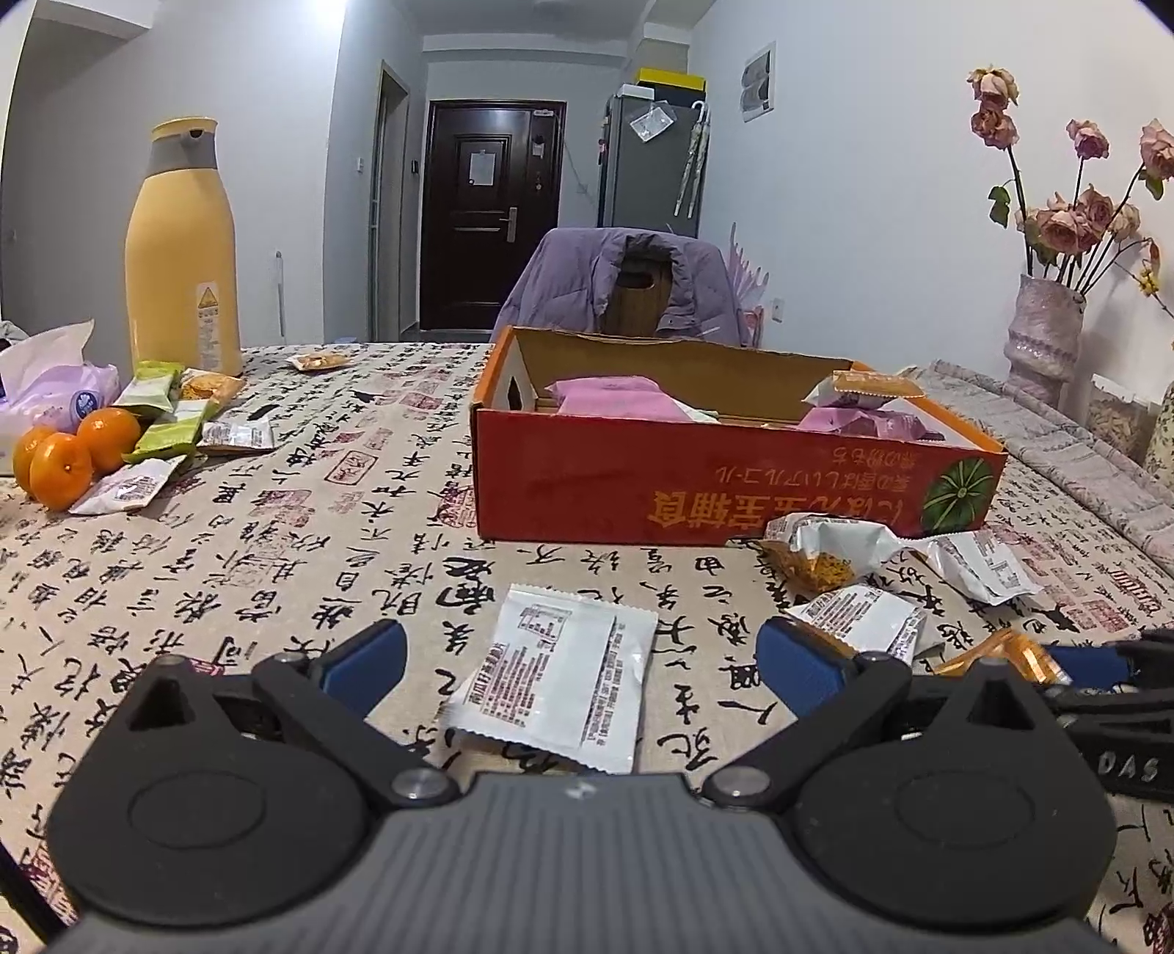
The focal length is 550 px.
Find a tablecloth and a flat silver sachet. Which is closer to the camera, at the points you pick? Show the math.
Tablecloth: at (294, 529), depth: about 26.6 cm
Flat silver sachet: at (558, 683), depth: about 17.6 cm
Comparison: 17.6 < 26.6
Closer to the camera: flat silver sachet
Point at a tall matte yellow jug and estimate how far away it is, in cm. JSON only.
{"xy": [184, 250], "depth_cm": 40.9}
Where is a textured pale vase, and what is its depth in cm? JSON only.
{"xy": [1043, 331], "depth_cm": 58.1}
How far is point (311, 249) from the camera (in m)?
2.278
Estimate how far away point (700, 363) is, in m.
0.465
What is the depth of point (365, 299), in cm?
310.8
